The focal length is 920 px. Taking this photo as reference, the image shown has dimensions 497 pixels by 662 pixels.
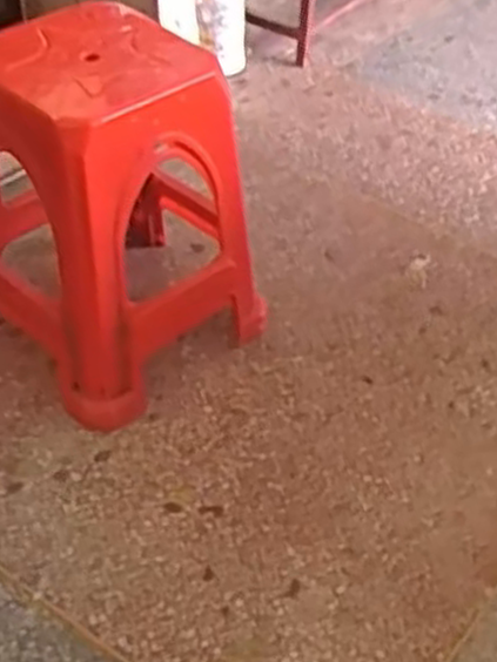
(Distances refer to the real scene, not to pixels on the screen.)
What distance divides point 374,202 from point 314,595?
99.9cm

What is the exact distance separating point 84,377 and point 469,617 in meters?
0.74

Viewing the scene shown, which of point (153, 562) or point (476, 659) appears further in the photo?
point (153, 562)

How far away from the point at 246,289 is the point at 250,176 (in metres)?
0.66

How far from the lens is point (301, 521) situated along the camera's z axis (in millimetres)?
1401

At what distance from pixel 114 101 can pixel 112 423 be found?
536mm

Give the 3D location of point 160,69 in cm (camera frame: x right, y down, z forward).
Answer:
(-13.4, -39.9, 146.2)

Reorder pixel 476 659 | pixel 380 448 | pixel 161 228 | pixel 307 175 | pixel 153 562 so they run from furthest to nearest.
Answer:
1. pixel 307 175
2. pixel 161 228
3. pixel 380 448
4. pixel 153 562
5. pixel 476 659

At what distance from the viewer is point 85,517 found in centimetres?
143.5

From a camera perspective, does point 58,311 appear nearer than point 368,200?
Yes

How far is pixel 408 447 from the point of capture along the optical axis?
1519mm

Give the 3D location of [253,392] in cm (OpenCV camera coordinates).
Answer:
(0.9, 11.1, 164.8)

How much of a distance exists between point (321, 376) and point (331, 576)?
0.44 metres

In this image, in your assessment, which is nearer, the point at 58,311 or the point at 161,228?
the point at 58,311

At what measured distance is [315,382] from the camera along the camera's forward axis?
5.408 feet

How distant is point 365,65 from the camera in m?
2.55

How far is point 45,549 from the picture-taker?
1.38 metres

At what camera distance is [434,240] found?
194.9cm

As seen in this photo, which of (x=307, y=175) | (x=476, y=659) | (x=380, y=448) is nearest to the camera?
(x=476, y=659)

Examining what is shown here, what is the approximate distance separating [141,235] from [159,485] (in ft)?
2.10

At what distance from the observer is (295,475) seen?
149.2cm

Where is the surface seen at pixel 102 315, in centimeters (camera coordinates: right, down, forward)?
(-23.8, -2.5, 153.2)

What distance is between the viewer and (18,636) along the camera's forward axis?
50.13 inches
